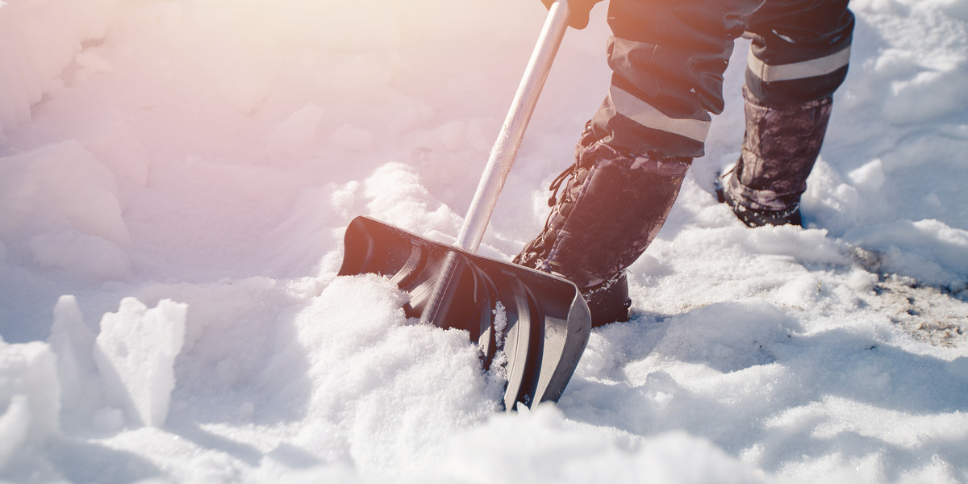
The winter boot at pixel (605, 222) to the ice chunk at pixel (73, 360), how far? (in millimeters)
844 mm
how long the ice chunk at pixel (73, 360) in real life
(in millimeters)
172 mm
Compare the depth of the ice chunk at pixel (73, 360) and the winter boot at pixel (605, 222). Which is farther?
The winter boot
